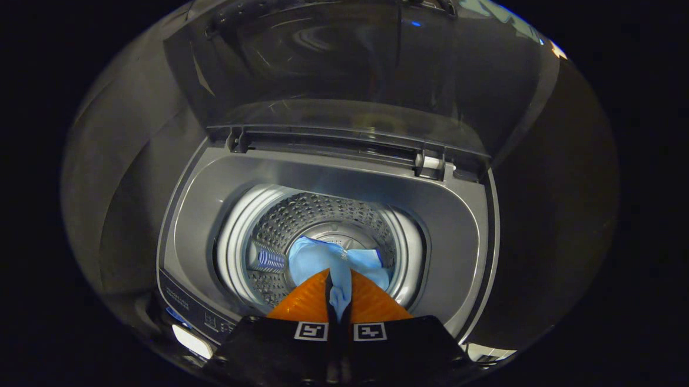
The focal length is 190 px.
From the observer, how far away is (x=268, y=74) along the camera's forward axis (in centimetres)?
13.8

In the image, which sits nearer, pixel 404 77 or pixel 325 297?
pixel 325 297

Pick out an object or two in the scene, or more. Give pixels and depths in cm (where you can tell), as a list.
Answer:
- light blue cloth (338,270)
- lid (327,64): 12.2 cm
- drum (315,211)
- open washing machine (197,211)

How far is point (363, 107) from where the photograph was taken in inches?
6.35

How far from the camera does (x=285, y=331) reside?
0.194ft

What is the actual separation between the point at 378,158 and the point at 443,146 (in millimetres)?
70

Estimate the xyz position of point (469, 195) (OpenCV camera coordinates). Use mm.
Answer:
(123, 2, 161)

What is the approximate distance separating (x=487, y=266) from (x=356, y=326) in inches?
5.61

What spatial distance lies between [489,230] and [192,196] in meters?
0.327

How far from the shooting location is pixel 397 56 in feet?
0.328

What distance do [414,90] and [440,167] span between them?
91 mm

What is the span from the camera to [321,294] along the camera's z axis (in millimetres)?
101

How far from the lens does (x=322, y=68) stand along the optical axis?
12.7 cm

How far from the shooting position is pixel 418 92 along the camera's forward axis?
13.0 cm

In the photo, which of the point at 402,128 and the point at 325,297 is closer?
the point at 325,297

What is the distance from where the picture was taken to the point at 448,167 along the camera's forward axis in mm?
174

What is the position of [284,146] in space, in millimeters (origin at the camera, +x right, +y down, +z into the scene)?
(-70, -64, 214)

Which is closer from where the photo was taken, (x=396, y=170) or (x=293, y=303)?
(x=293, y=303)
